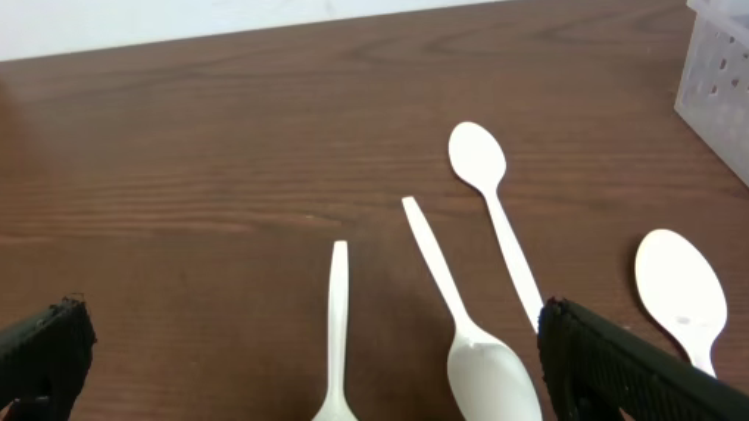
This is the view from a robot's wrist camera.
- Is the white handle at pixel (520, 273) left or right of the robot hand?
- right
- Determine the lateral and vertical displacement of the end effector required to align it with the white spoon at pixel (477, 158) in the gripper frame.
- right 4.8 in / down 3.2 in
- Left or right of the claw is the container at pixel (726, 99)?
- right
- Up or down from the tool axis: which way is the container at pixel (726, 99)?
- down
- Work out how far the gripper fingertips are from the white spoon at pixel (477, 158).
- 11.2 in
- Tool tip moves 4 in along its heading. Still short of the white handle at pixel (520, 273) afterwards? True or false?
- true
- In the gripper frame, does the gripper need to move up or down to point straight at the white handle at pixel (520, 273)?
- down
